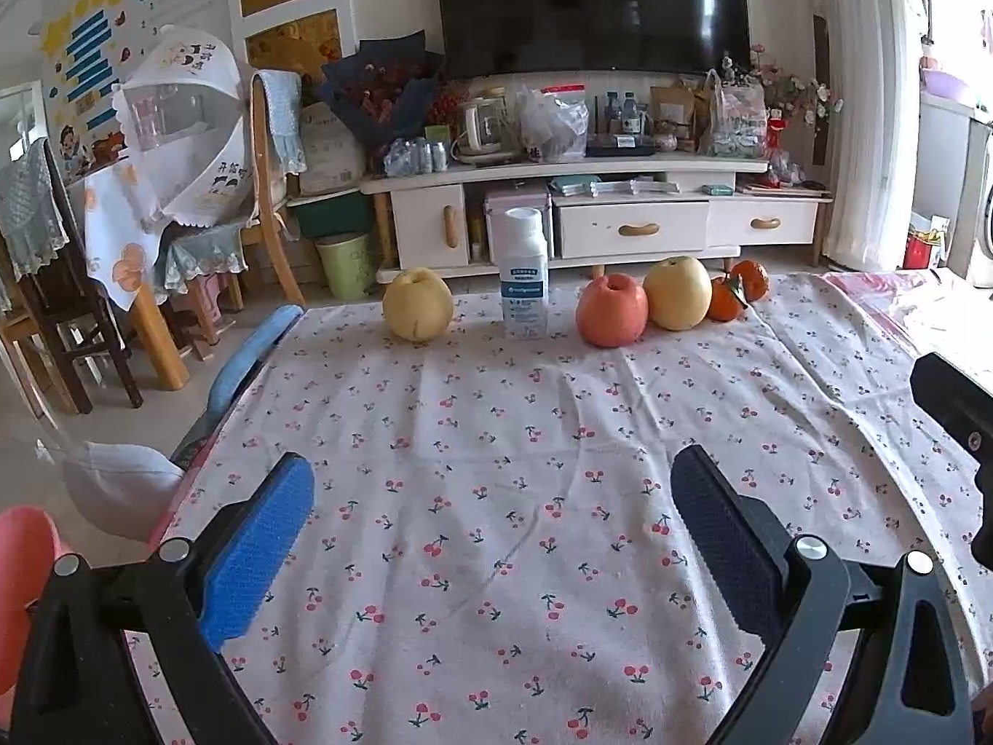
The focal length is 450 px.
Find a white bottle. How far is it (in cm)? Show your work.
Location: (520, 242)
Edge pixels: (513, 209), (533, 338)
Apparent size = √((533 − 513)² + (338 − 209)²) = 131 px
Physical size ≈ 13.9 cm
Distance from the camera = focal length × physical size ÷ apparent size = 450 × 13.9 ÷ 131 = 47.7 cm
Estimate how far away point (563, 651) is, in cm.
19.9
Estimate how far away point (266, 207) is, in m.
1.29
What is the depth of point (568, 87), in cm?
130.3
